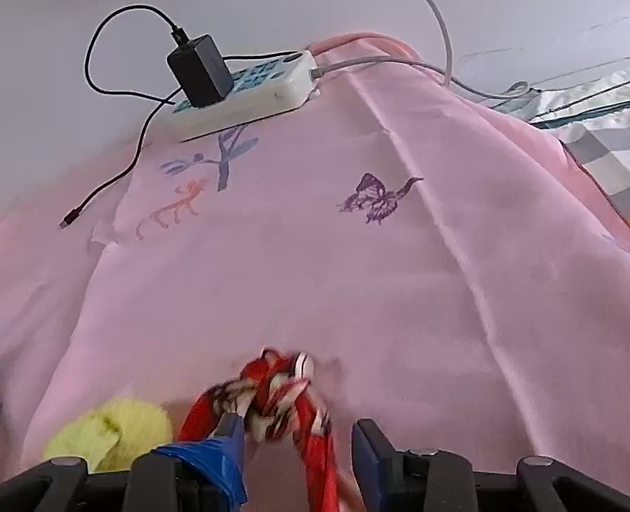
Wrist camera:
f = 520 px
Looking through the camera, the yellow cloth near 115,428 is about one hundred ninety-seven millimetres away.
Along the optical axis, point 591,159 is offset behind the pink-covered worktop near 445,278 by one hundred eighty-three millimetres.
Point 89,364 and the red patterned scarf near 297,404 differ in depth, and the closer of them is the red patterned scarf near 297,404.
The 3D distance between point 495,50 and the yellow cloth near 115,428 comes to six hundred sixty-nine millimetres.
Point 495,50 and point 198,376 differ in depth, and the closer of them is point 198,376.
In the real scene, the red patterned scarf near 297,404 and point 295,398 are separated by three millimetres, point to point.
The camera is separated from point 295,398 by two hundred eight millimetres.
